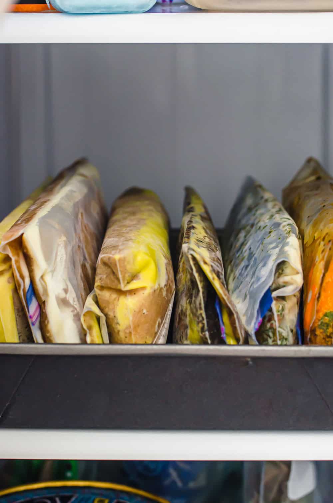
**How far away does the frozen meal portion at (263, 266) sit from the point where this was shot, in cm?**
68.9 cm

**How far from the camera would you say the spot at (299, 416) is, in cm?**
63.2 cm

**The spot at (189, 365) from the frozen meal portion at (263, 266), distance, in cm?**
13.3 cm

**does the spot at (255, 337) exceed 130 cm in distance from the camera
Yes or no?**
no

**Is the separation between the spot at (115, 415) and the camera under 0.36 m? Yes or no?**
no

